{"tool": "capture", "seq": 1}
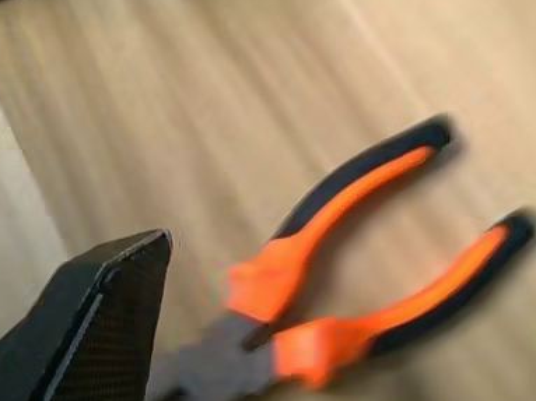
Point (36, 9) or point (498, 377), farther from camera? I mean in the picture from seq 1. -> Point (36, 9).
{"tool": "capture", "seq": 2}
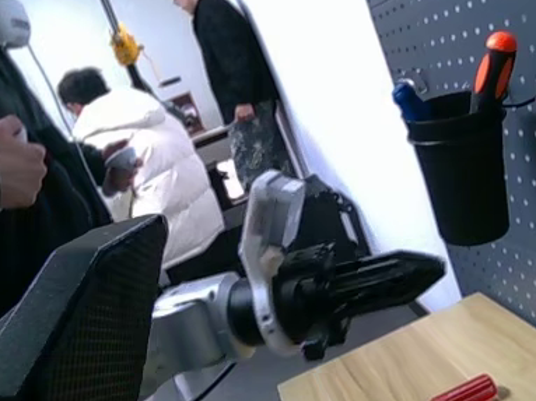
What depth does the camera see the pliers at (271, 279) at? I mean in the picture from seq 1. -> About 16.7 centimeters.
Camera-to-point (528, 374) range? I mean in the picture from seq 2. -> About 53.2 centimeters.
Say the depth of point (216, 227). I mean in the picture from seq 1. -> About 19.1 centimeters.
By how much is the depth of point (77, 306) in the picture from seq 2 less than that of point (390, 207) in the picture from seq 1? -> 13.0 centimeters.
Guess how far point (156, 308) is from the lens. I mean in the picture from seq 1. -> About 9.6 centimeters.
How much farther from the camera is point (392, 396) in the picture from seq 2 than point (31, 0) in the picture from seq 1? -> 37.5 centimeters.
